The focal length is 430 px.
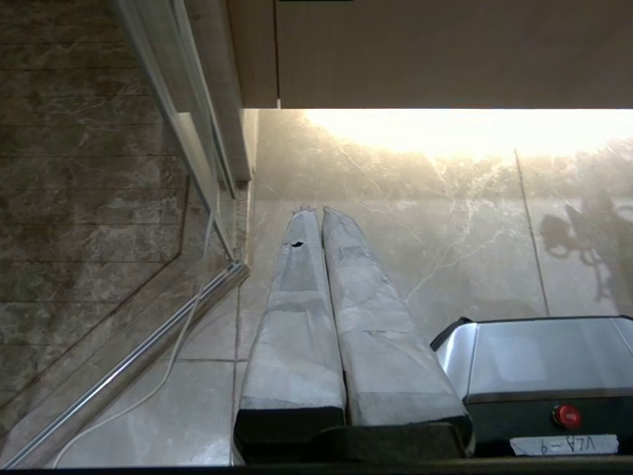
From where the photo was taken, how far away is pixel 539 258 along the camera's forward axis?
75.8 cm

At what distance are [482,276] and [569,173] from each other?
269 mm

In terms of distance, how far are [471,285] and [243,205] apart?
413 mm

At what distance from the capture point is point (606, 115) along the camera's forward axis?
864mm

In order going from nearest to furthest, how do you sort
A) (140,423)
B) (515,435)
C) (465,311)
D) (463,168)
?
1. (515,435)
2. (140,423)
3. (465,311)
4. (463,168)

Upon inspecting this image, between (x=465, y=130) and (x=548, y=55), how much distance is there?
289 millimetres

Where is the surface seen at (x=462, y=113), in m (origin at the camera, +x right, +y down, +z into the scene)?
(0.276, -0.238, 0.847)

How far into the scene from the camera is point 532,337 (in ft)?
1.653

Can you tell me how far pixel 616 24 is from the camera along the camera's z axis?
0.524m

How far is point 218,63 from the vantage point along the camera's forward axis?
49.6cm

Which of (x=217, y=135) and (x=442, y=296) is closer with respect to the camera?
(x=217, y=135)

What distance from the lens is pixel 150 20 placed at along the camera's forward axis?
10.32 inches

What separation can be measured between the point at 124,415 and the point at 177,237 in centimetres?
30.2

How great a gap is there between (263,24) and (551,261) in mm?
602

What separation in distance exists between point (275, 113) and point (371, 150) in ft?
0.672

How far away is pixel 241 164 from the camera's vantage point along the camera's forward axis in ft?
2.308

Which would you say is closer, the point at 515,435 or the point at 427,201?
the point at 515,435

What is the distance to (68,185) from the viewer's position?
752 millimetres

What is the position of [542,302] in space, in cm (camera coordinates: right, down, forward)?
(36.9, 10.7, 72.9)

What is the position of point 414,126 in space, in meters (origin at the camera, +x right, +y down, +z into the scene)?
(0.187, -0.218, 0.855)

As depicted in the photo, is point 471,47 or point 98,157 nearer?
point 471,47

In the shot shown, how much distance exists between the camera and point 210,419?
0.639m

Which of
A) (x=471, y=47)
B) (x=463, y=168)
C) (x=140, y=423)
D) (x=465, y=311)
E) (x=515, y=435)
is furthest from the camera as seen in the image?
(x=463, y=168)
